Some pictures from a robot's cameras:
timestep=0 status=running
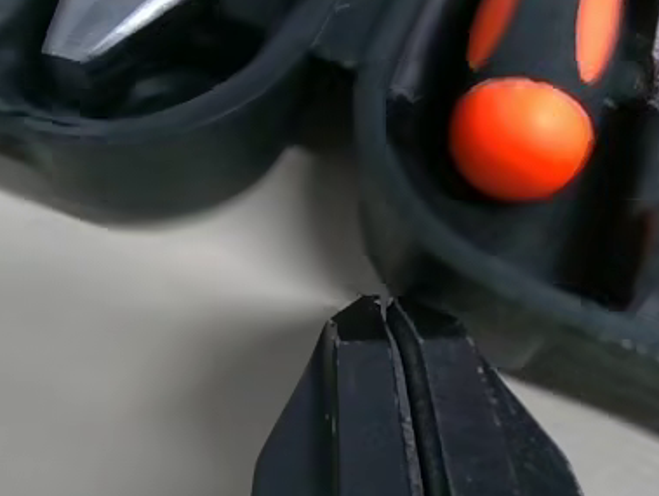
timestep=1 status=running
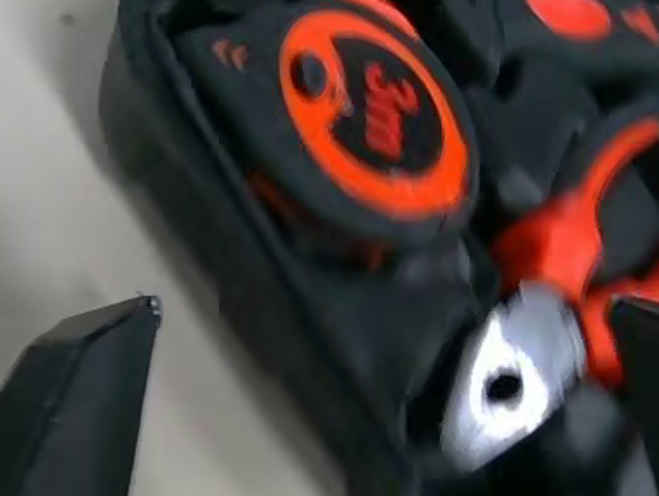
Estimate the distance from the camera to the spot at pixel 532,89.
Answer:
Roughly 17.8 cm.
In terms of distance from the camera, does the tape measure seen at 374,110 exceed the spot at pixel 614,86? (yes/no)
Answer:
No.
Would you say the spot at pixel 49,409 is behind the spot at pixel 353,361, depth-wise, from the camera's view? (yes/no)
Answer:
No.
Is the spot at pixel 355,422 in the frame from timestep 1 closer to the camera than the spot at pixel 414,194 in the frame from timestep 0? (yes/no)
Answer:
No.
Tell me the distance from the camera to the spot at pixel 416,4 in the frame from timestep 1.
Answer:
Roughly 17.4 cm.
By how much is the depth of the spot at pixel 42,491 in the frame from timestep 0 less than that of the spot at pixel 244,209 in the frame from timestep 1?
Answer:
2.5 cm.
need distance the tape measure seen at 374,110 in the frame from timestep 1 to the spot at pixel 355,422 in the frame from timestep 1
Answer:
Roughly 6.2 cm.
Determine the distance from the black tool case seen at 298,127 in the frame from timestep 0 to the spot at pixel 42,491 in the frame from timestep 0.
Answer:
Roughly 6.8 cm.
